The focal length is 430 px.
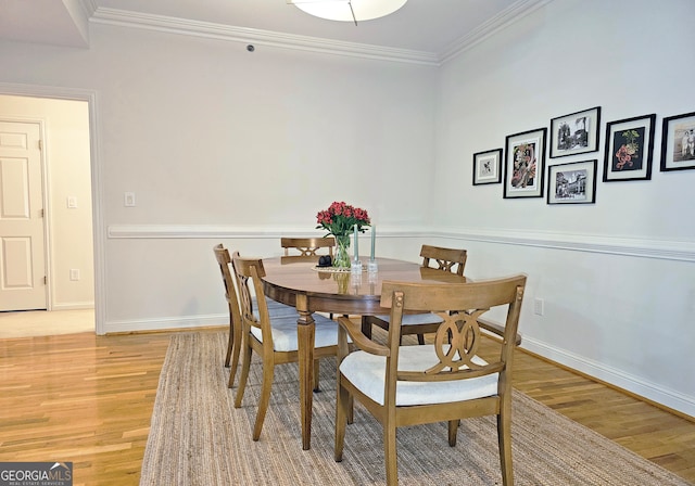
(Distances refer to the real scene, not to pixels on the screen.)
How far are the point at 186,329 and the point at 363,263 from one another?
6.30 ft

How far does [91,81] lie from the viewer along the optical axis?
134 inches

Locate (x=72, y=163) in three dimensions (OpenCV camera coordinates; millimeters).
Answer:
(-2812, -815, 4406)

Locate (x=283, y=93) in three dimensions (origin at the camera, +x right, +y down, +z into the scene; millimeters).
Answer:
(-576, -1353, 3908)

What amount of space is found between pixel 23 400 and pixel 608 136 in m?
3.69

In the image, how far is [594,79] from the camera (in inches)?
107

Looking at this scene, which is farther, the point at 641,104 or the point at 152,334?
the point at 152,334

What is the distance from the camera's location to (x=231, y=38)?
12.1ft

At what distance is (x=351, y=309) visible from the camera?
5.65 feet

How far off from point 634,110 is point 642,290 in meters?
1.03

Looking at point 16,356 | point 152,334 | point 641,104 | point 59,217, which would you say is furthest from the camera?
point 59,217

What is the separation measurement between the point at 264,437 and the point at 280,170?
8.27 ft

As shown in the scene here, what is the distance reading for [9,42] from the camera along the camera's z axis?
10.6 ft

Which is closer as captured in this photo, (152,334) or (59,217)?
(152,334)

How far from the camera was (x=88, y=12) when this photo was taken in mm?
3242

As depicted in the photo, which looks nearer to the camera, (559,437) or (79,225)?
(559,437)

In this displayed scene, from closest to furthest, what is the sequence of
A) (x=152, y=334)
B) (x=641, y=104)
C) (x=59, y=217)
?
1. (x=641, y=104)
2. (x=152, y=334)
3. (x=59, y=217)

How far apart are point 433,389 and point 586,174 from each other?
6.76 ft

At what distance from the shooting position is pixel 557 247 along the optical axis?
9.77 ft

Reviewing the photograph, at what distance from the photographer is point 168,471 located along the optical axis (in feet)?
5.58

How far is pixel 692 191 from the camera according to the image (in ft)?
7.23

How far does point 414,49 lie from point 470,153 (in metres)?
1.17

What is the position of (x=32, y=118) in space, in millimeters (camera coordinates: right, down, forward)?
(-3111, -1226, 4254)
